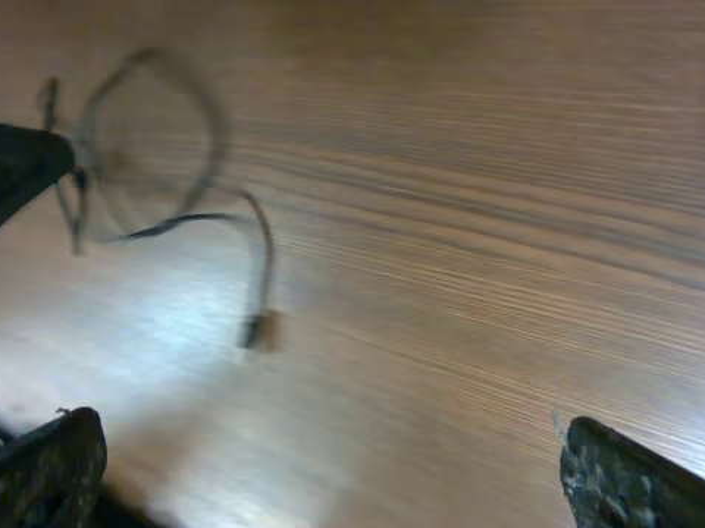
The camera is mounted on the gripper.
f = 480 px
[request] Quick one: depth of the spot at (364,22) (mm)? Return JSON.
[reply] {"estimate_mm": 237}
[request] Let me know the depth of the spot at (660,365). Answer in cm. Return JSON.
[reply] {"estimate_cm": 21.1}
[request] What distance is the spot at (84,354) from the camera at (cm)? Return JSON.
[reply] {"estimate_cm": 42.4}
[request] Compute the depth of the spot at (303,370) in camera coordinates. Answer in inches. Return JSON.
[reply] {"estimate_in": 12.1}
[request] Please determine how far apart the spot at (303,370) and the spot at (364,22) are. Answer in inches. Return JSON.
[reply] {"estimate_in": 8.1}
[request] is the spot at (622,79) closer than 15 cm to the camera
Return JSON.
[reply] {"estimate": false}
